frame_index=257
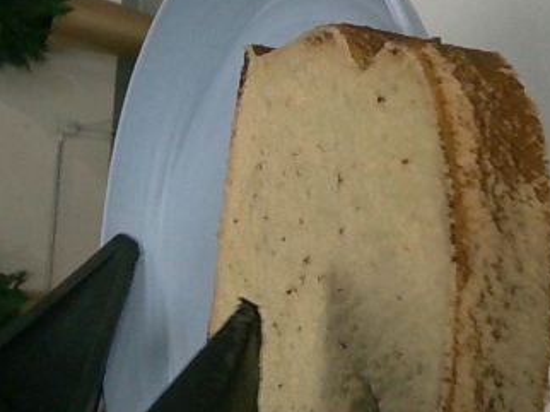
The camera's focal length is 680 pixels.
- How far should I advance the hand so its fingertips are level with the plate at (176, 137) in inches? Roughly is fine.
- 6 inches
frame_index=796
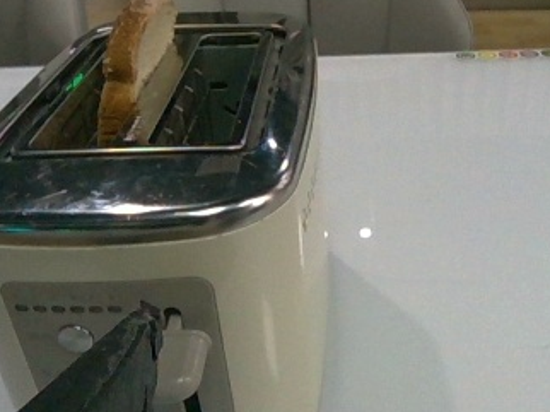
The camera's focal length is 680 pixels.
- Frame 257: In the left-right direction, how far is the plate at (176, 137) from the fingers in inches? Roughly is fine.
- 3 inches left
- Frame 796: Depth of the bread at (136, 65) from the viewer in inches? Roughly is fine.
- 13 inches
